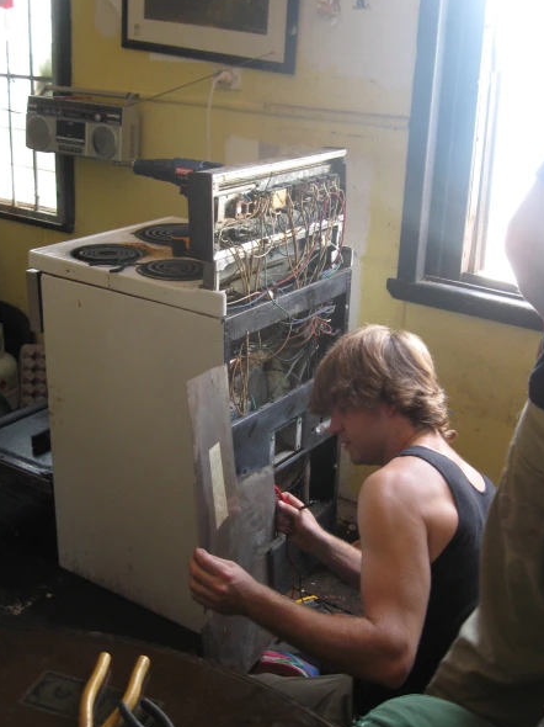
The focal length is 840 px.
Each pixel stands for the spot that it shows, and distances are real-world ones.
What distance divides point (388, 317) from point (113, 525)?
1.00m

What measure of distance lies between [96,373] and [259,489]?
66cm

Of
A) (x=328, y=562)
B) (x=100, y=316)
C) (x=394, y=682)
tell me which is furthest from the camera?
(x=100, y=316)

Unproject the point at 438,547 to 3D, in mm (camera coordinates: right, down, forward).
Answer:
(277, 305, 1388)

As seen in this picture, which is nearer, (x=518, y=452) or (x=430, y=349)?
(x=518, y=452)

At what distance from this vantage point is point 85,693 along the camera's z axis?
3.31ft

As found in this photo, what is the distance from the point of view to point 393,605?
4.24ft

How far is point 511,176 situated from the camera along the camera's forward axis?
7.75 feet

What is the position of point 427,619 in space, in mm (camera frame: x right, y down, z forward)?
(273, 448, 1472)

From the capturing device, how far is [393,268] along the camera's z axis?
2.50 m

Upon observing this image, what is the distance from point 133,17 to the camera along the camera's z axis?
2.84 m

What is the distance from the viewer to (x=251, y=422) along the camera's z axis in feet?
6.55

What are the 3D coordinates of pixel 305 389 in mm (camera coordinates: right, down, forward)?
(89, 69, 2194)

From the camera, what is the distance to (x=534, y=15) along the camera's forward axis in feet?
7.15

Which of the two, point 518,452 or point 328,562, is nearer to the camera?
point 518,452

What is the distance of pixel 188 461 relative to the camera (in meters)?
2.05

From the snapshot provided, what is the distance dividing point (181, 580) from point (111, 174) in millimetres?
1619

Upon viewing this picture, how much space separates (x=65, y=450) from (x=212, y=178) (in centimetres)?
94

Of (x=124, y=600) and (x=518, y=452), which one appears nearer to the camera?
(x=518, y=452)

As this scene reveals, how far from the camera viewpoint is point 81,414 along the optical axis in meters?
2.23

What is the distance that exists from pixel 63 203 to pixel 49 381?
1.26 meters

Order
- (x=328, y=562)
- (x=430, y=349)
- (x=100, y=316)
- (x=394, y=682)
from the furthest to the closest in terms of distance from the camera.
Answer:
(x=430, y=349) > (x=100, y=316) > (x=328, y=562) > (x=394, y=682)

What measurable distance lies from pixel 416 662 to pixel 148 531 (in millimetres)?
920
